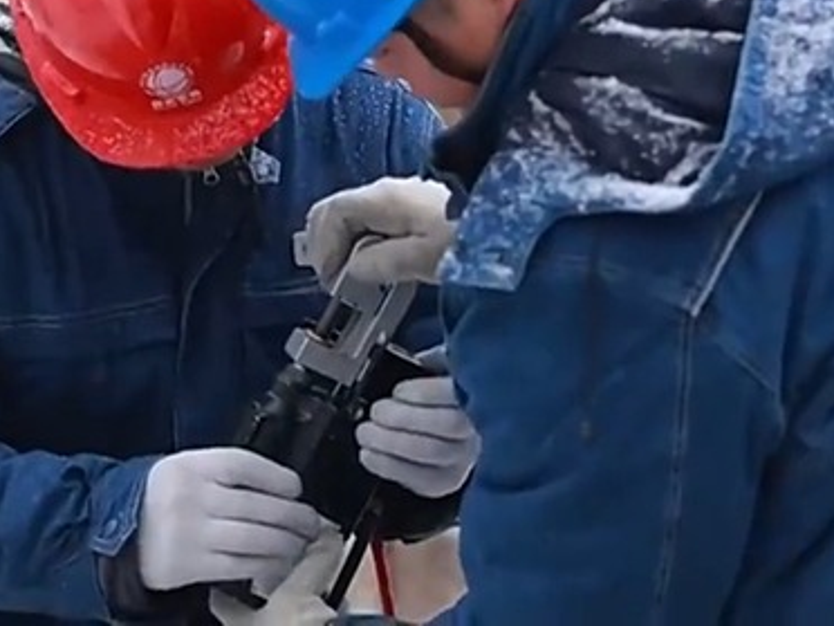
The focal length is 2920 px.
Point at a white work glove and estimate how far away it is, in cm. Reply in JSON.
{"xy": [220, 519], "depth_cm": 227.4}
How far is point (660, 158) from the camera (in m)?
1.899
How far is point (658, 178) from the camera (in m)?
1.893
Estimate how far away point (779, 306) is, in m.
1.895
